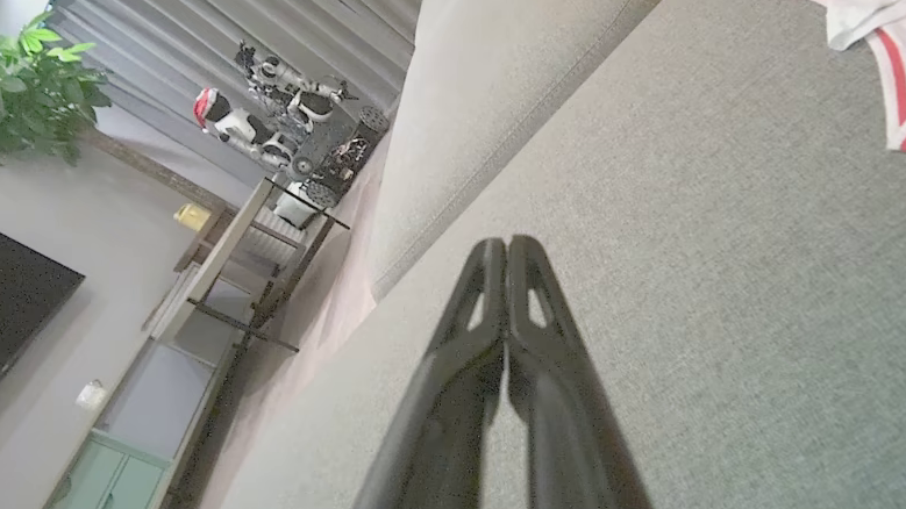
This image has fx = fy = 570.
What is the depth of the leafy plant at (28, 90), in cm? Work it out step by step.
Real size ≈ 65.3 cm
Edges: (13, 37), (48, 155)
Size in the image = √((48 − 13)² + (155 − 37)²) = 123 px
Distance from the camera = focal length × real size / size in the image = 570 × 65.3 / 123 = 302.6 cm
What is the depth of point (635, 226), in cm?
27.4
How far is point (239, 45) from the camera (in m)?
3.788
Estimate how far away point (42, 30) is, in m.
3.149
